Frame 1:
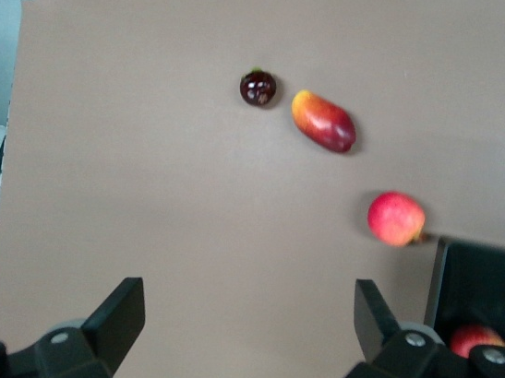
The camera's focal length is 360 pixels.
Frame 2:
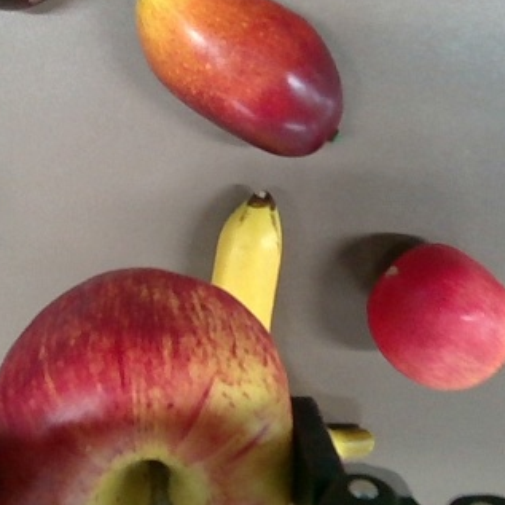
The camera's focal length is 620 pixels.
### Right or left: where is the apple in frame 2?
left

